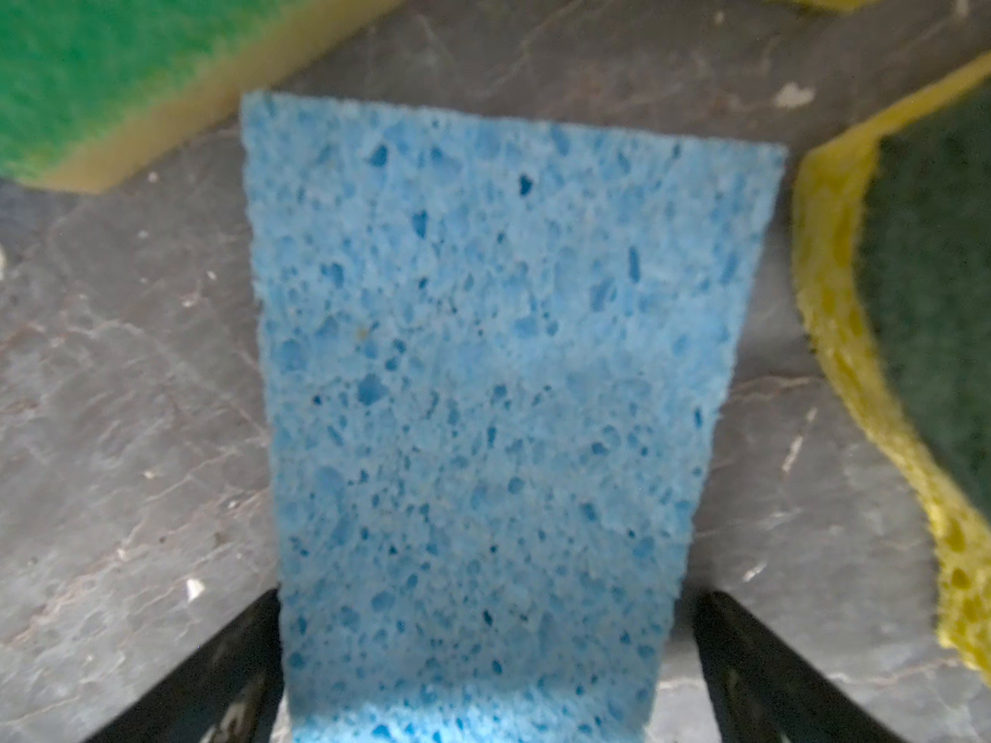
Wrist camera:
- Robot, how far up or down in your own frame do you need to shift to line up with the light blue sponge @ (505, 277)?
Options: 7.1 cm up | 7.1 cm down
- 7.1 cm up
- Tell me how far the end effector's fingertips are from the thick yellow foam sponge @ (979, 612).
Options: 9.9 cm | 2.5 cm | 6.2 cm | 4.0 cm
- 9.9 cm
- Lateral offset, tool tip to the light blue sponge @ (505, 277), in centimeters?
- 0.2 cm to the right
